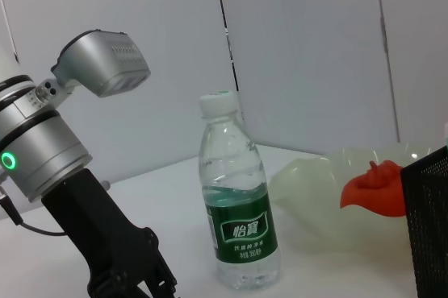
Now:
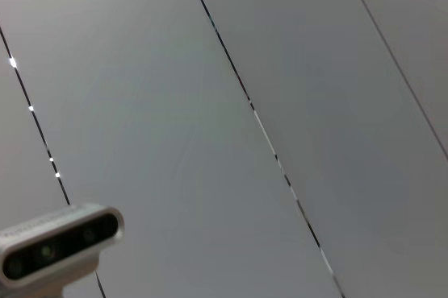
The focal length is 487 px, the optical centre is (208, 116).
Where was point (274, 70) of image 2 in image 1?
out of view
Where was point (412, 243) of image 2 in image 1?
[321, 85]
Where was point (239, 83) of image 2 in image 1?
out of view
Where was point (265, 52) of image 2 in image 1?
out of view
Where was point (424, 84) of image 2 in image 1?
out of view
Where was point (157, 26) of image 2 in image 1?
out of view
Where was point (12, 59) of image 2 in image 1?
out of view
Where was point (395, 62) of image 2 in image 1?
out of view
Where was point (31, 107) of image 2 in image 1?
out of view
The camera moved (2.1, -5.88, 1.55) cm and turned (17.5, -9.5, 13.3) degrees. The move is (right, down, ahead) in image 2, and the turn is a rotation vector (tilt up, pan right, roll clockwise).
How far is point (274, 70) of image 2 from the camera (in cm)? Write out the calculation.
In image 1: out of view, so can't triangulate
Estimated depth ≈ 88.7 cm
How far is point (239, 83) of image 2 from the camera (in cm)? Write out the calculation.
In image 1: out of view, so can't triangulate
Estimated depth ≈ 100.8 cm
